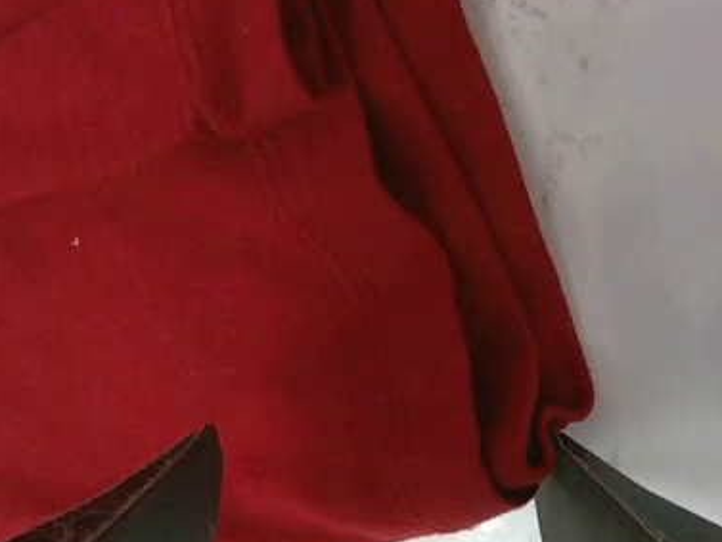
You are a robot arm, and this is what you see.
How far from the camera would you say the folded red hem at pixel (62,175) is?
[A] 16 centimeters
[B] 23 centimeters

[A] 16 centimeters

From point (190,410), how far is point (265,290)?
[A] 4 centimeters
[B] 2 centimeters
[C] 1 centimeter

[A] 4 centimeters

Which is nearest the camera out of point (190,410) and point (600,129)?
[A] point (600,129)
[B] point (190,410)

[A] point (600,129)

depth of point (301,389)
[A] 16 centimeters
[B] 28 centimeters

[A] 16 centimeters

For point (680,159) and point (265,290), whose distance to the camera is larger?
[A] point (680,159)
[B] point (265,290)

[B] point (265,290)

